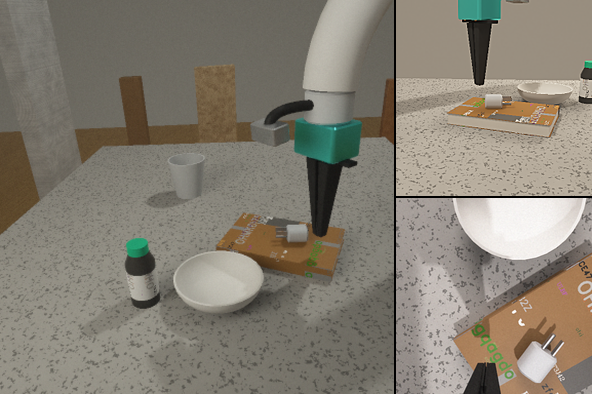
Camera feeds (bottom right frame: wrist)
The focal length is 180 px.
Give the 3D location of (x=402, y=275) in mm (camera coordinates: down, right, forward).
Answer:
(-25, -112, 223)

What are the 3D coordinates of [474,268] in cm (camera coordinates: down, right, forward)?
(-3.3, -2.3, 21.9)

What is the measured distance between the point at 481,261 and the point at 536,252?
66mm

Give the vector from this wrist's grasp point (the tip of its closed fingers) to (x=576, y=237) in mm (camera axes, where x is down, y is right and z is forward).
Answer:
(-138, 103, 40)

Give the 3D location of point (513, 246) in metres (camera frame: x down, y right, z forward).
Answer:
(-0.056, 0.022, 0.204)

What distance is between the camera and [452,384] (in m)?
0.237

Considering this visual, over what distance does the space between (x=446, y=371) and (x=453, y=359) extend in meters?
0.018

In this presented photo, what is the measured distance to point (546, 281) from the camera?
0.206 metres

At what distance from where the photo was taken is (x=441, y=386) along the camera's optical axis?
0.780 feet

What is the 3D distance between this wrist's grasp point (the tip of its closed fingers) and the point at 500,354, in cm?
3.9

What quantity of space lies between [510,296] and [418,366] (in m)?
0.150

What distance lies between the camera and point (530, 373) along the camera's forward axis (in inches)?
7.19

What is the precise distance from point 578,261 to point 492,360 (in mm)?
149

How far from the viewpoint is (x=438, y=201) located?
8.34 inches

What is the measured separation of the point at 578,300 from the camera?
199mm

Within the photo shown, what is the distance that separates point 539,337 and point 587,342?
5.4 cm

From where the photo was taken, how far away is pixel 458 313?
0.226 metres

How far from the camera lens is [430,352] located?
9.16 inches

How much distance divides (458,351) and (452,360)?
15mm

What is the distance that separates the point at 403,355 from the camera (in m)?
0.234
